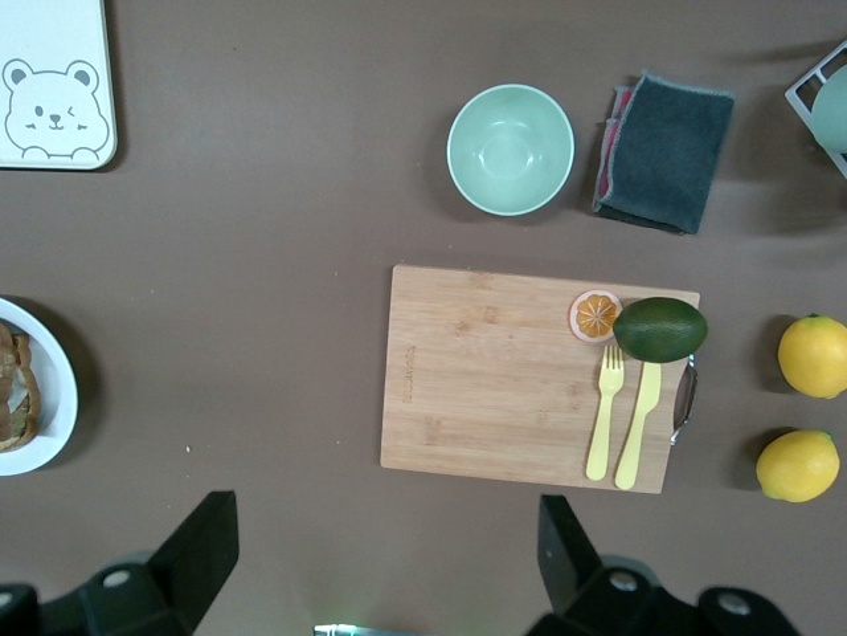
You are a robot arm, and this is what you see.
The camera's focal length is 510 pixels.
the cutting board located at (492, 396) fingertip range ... 42.2cm
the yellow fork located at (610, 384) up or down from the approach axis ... down
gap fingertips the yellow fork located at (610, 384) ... 44.8cm
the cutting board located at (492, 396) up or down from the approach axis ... down
